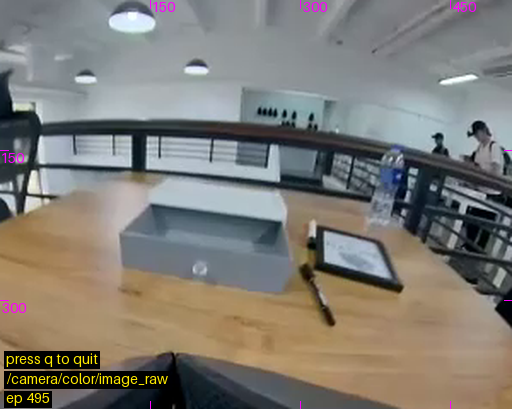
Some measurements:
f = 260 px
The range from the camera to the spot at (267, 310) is 310mm.
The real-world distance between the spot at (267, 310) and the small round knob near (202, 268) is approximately 102mm.
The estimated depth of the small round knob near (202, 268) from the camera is 337mm.
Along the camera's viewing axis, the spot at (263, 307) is 315mm out.
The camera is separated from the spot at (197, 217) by 453mm.
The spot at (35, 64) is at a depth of 3581mm.
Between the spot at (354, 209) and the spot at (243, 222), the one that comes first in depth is the spot at (243, 222).
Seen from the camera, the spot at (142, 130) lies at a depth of 1039mm.
